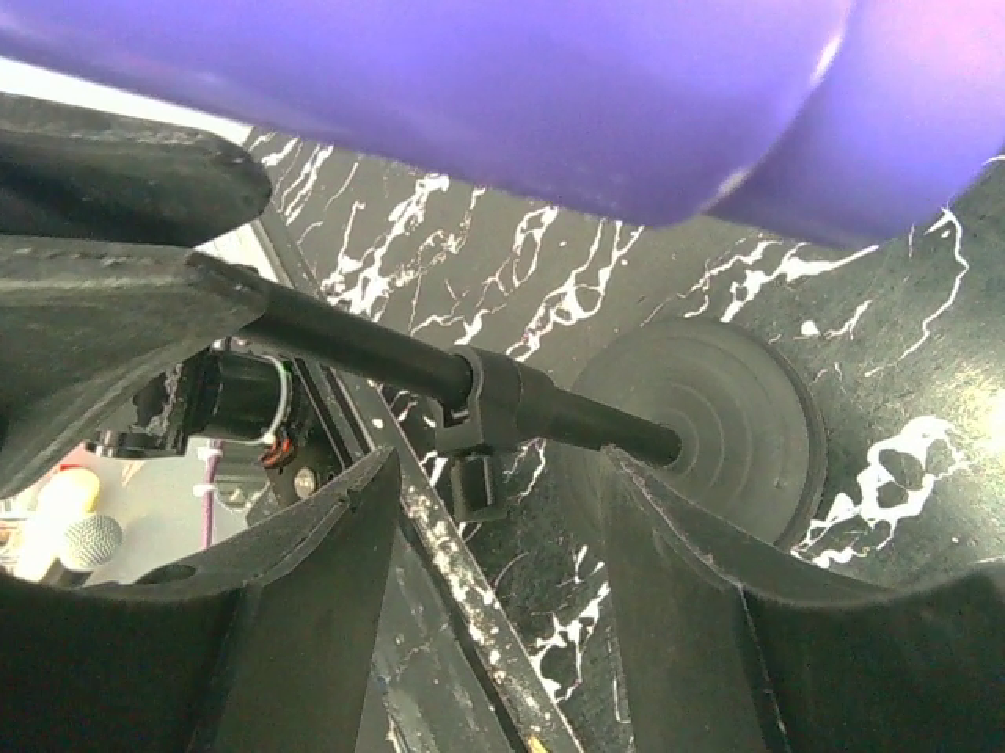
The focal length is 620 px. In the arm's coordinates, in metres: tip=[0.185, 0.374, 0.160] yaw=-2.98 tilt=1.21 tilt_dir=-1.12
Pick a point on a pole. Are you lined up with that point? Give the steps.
Pole: pixel (393, 355)
Spot straight below the gripper: (497, 464)
Error right in the image ≈ -0.001 m
Error up in the image ≈ 0.019 m
Image right, in the arm's axes = (cos(yaw), sin(yaw)) = (cos(-2.98), sin(-2.98)) = (-0.987, -0.161)
Image up, in the arm's axes = (-sin(yaw), cos(yaw)) = (0.161, -0.987)
Move = error right * image right + error up * image up = -0.001 * (-0.987, -0.161) + 0.019 * (0.161, -0.987) = (0.004, -0.019) m
New position = tip + move = (0.185, 0.374) + (0.004, -0.019) = (0.189, 0.355) m
Length of the move = sqrt(0.004^2 + (-0.019)^2) = 0.019 m
Lined up (within 0.02 m)? 0.019 < 0.02, so yes
